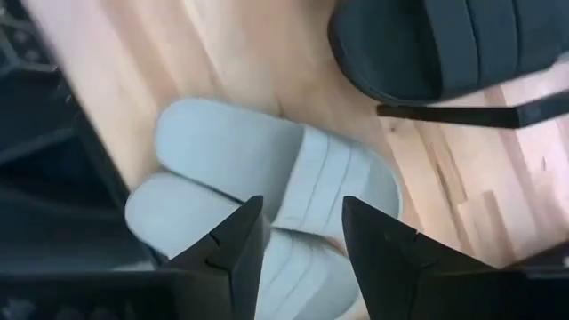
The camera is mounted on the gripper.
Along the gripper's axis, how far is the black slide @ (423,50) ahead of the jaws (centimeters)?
13.0 cm
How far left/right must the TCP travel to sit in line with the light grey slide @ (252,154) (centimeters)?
Left by 4.0 cm
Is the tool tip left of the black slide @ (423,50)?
Yep
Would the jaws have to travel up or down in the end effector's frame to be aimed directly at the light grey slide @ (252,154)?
Down
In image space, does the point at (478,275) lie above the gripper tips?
Nope
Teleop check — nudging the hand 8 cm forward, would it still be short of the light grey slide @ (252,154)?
Yep
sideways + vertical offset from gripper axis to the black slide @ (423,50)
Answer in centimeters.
Right by 9.3 cm; up by 5.6 cm
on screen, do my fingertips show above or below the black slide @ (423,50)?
Below
